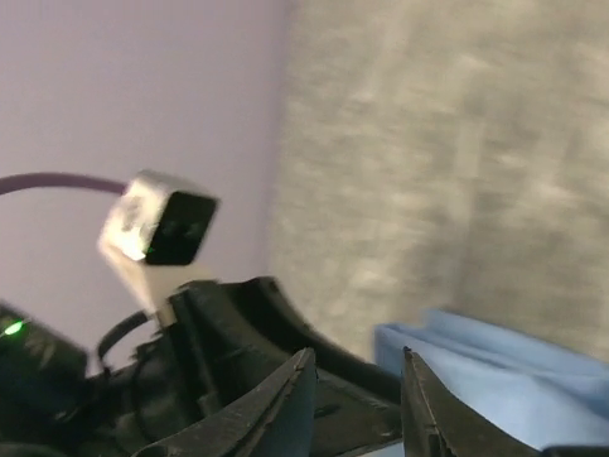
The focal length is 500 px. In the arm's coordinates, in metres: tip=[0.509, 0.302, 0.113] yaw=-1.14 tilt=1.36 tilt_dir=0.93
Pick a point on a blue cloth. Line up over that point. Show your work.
Blue cloth: at (550, 397)
Going straight down, the gripper lands at: (582, 365)
Error right in the image ~ -0.009 m
Error up in the image ~ -0.012 m
Image right, in the arm's axes = (cos(yaw), sin(yaw)) = (cos(-1.14), sin(-1.14)) = (0.418, -0.909)
Image up, in the arm's axes = (-sin(yaw), cos(yaw)) = (0.909, 0.418)
Move = error right * image right + error up * image up = -0.009 * (0.418, -0.909) + (-0.012) * (0.909, 0.418) = (-0.015, 0.003) m
New position = tip + move = (0.509, 0.302) + (-0.015, 0.003) = (0.494, 0.305) m
Length of the move = sqrt((-0.015)**2 + 0.003**2) = 0.015 m
Lined up already (within 0.02 m)? 0.015 < 0.02, so yes
